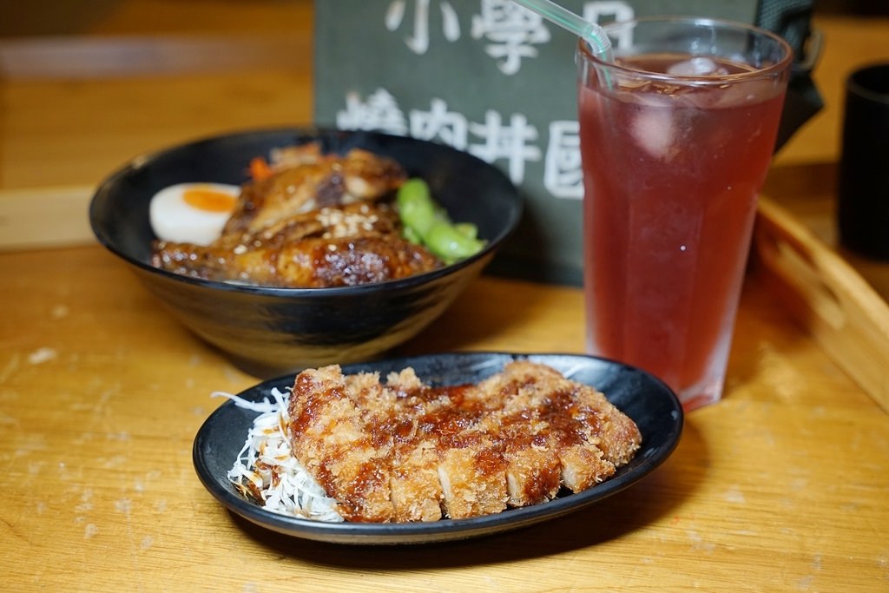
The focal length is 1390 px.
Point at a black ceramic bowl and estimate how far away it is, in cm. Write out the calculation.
Position in the image: (306, 309)
Opposite edges: (101, 242), (498, 246)
Apparent span = √((498 - 101)² + (246 - 242)²) = 397 px
Real span ≈ 19.1 cm
Depth = focal length · real span / apparent span = 1390 · 19.1 / 397 = 66.9 cm
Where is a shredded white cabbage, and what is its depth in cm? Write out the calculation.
Position in the image: (276, 465)
Opposite edges: (230, 394), (310, 518)
Apparent span = √((310 - 230)² + (518 - 394)²) = 148 px
Real span ≈ 6.1 cm
Depth = focal length · real span / apparent span = 1390 · 6.1 / 148 = 57.3 cm
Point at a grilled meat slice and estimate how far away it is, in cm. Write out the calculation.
Position in the image: (306, 251)
Opposite edges: (152, 261), (424, 248)
Apparent span = √((424 - 152)² + (261 - 248)²) = 272 px
Real span ≈ 13.4 cm
Depth = focal length · real span / apparent span = 1390 · 13.4 / 272 = 68.5 cm
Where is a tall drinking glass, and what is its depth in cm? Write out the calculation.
Position in the image: (675, 188)
Opposite edges: (657, 375), (689, 21)
Apparent span = √((689 - 657)² + (375 - 21)²) = 355 px
Real span ≈ 16.1 cm
Depth = focal length · real span / apparent span = 1390 · 16.1 / 355 = 63.0 cm
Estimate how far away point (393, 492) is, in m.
0.541
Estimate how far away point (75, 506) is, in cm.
59.7
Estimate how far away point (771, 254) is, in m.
0.758
